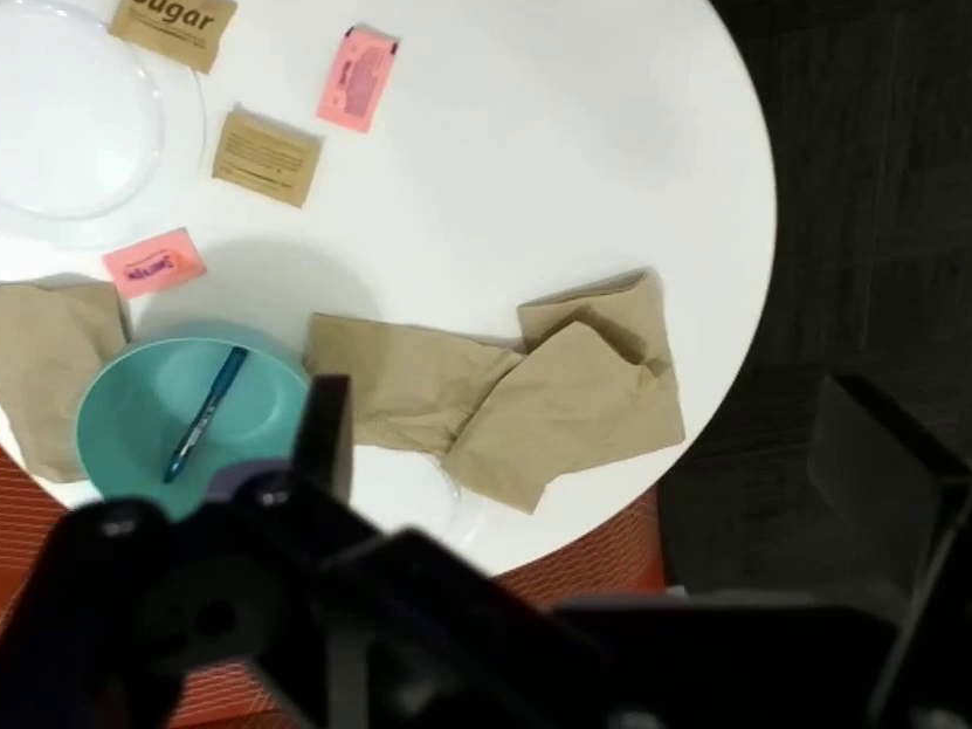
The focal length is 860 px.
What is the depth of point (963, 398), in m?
1.656
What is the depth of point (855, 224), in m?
1.459
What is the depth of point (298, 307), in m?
0.617
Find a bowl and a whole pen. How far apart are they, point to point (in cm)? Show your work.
Bowl: at (114, 401), depth: about 60.5 cm
Whole pen: at (206, 415), depth: about 63.5 cm
Gap across the image: about 5.9 cm
Depth gap = 63.5 - 60.5 = 3.0 cm
Straight-line distance = sqrt(gap across the image^2 + depth gap^2) = sqrt(5.9^2 + 3.0^2) = 6.6 cm
